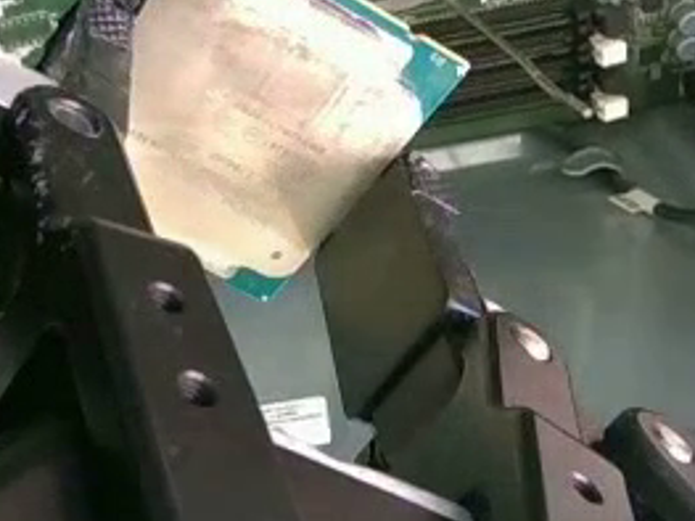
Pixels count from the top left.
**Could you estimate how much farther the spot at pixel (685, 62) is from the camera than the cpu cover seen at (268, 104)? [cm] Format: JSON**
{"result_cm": 19.7}

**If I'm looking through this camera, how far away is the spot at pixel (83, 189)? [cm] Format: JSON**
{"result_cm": 9.8}

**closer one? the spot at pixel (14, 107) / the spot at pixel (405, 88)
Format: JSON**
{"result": "spot at pixel (14, 107)"}

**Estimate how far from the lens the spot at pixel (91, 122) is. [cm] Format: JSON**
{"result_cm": 11.3}

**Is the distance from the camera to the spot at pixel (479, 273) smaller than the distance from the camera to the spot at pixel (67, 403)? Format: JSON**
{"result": false}

